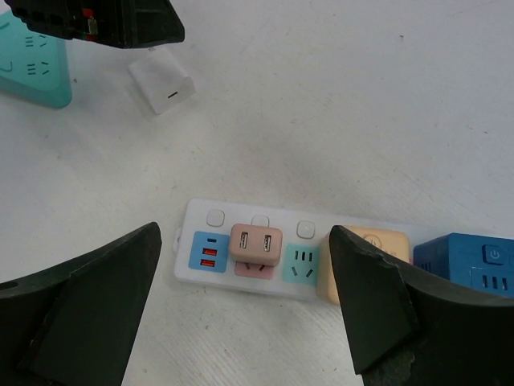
Which horizontal way, in image terms, does the white power strip need to be moved to align with the gripper?
Answer:
right
Is the gap between the gripper fingertips and the plug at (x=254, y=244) at most 0.2 m, measured in a straight line? True or false?
Answer:
true
